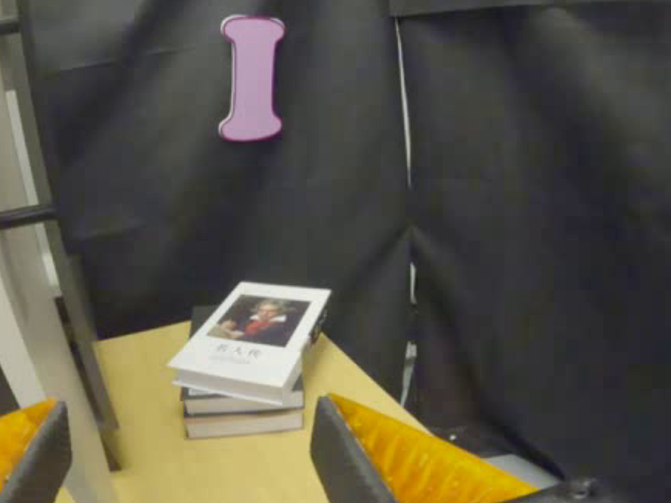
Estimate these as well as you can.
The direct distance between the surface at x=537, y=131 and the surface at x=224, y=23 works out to 68.2 cm.
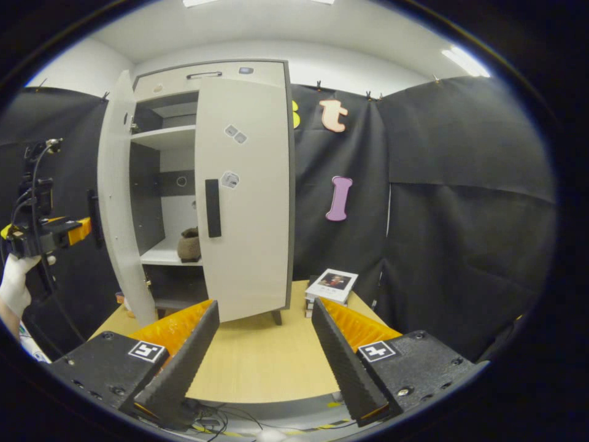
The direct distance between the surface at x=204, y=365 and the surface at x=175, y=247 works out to 48.8 cm.
